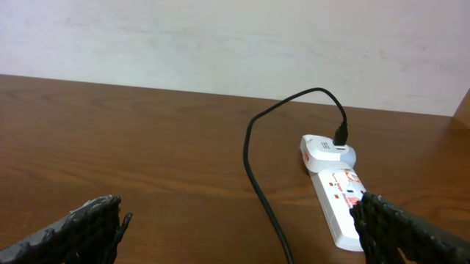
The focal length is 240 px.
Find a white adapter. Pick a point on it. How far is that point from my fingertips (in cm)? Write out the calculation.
Where the fingertips would meet: at (232, 218), depth ≈ 9.5 cm
White adapter: at (328, 158), depth ≈ 32.9 cm
Forward = object depth − fingertip depth = 32.9 − 9.5 = 23.4 cm
Right of the fingertips ≈ 13.3 cm
Down from the fingertips ≈ 0.4 cm
Total distance = √(forward² + right² + down²) = √(23.4² + 13.3² + 0.4²) = 26.9 cm
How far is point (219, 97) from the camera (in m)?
0.591
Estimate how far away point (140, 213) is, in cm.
28.5
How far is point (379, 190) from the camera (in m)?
0.354
